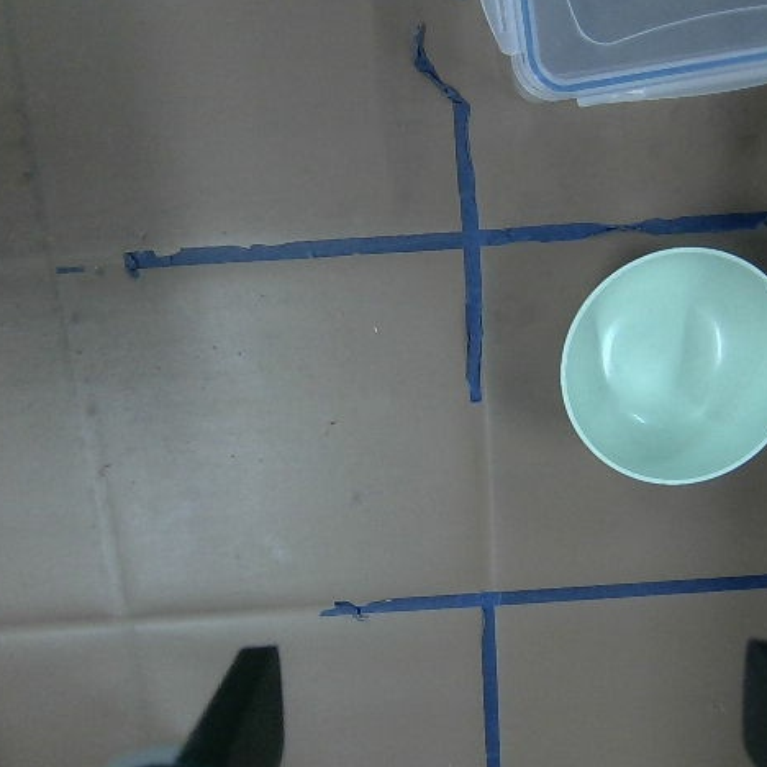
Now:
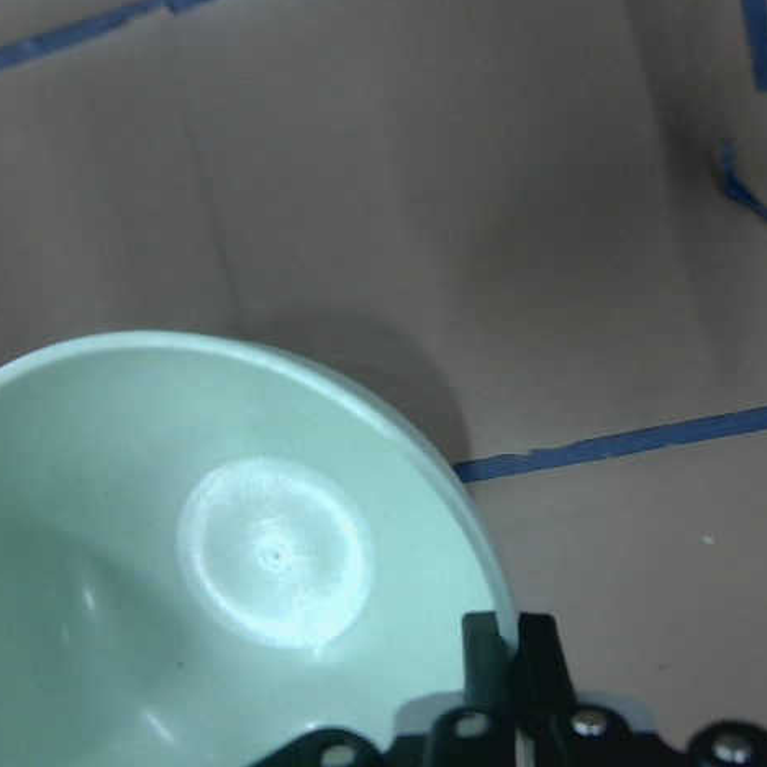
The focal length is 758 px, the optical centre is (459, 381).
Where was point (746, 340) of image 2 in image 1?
[418, 181]
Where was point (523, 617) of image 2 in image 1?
on the gripper
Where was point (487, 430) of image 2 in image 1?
[220, 224]
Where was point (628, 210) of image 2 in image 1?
[343, 66]
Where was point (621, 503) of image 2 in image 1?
[316, 294]
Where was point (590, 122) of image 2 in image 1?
out of view
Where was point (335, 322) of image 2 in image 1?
[103, 115]
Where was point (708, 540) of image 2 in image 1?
[377, 329]
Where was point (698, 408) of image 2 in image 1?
[380, 228]
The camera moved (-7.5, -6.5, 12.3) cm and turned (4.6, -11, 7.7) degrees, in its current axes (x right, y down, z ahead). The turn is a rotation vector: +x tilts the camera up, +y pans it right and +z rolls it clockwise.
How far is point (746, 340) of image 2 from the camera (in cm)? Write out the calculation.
In image 1: (418, 181)
Lens distortion: small
With the camera's turn undone = (418, 181) rotated by (-4.6, 11, -7.7) degrees = (541, 241)
Disparity in x = 541 - 746 = -205 px
Pixels from centre = 541 - 459 = 82 px
Depth = (focal length * move right - pixels from centre * move ahead) / disparity = (758 * (-7.5) - 82 * 12.3) / (-205) = (-5685 - 1008.6) / (-205) = -6693.6 / (-205) = 32.7 cm
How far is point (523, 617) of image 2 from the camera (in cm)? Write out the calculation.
In image 1: it moves with the camera, so can't triangulate
Estimated depth ~ 15.4 cm
